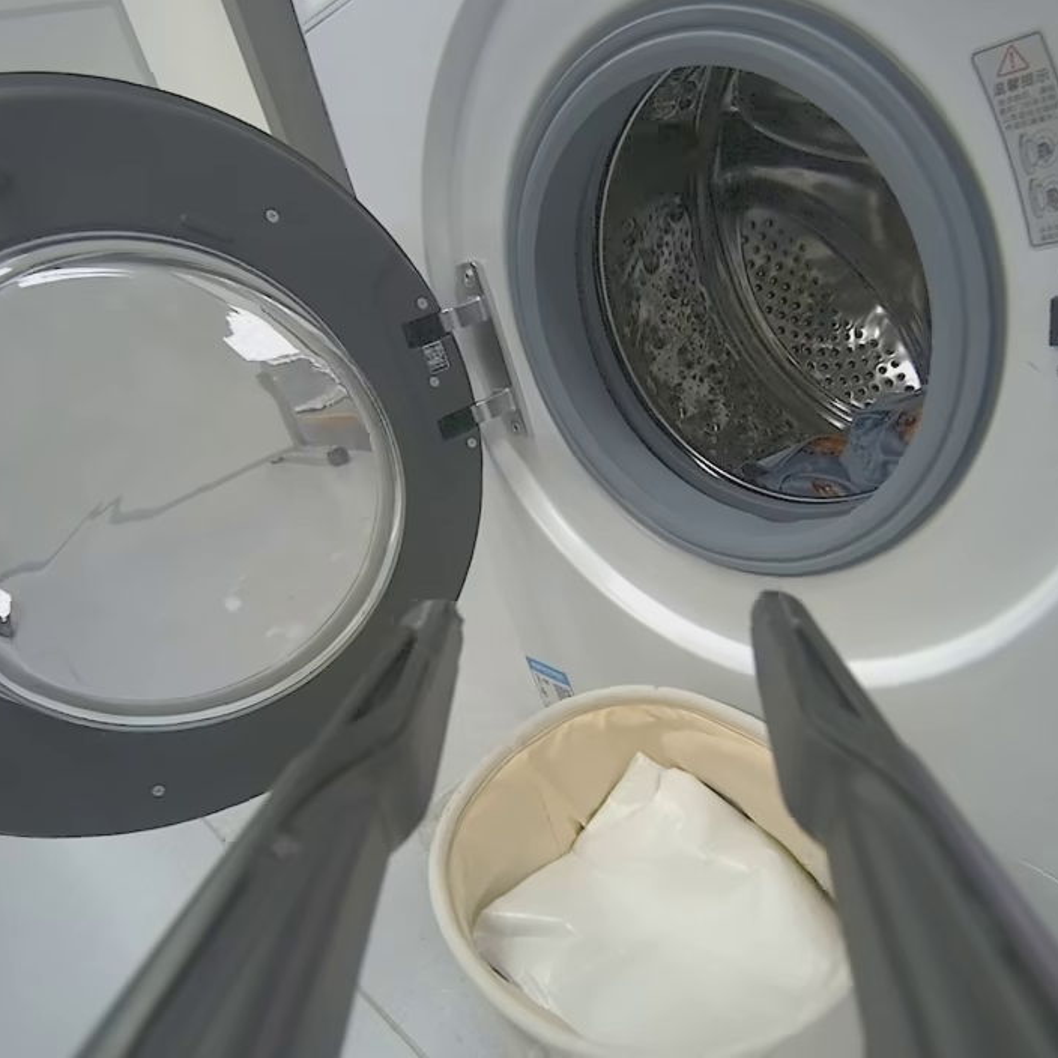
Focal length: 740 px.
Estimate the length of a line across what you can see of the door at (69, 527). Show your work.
Actual size ≈ 44.4 cm
Endpoints: (69, 75), (69, 837)
Size in the image = 837 − 75 = 762 px
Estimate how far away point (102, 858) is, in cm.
87.1
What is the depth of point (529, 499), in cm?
65.6
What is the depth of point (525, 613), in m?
0.76
